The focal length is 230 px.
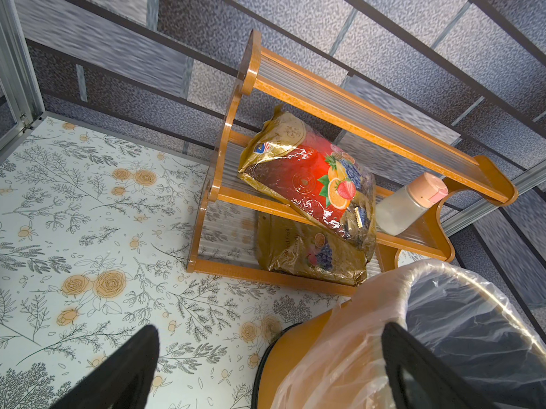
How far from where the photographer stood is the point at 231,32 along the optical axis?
384 mm

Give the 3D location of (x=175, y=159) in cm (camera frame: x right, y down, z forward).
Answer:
(-22.2, -9.6, 51.6)

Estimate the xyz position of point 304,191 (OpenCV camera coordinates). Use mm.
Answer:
(45, -18, 335)

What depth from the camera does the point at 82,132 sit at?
451mm

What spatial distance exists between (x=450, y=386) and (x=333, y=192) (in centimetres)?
29.3

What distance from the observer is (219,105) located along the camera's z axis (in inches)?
19.00

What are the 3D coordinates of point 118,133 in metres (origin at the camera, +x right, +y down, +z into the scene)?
(-0.335, -0.144, 0.489)

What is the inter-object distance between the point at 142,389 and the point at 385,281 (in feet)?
0.695

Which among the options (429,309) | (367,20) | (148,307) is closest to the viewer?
(429,309)

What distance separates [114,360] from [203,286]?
0.339 metres

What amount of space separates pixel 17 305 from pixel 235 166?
321mm

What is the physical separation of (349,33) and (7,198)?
0.599 metres

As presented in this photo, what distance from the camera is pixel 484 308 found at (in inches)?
10.26

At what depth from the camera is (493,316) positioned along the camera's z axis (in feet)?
0.857

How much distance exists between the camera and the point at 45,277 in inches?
11.95

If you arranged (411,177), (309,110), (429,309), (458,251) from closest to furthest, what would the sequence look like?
(309,110) < (429,309) < (411,177) < (458,251)

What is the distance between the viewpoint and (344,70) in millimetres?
446

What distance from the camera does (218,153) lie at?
323 mm

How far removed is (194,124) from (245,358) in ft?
1.445

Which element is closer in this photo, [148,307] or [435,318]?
[435,318]

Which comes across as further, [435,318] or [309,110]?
[435,318]

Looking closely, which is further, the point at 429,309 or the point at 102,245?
the point at 102,245

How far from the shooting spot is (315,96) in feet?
0.965
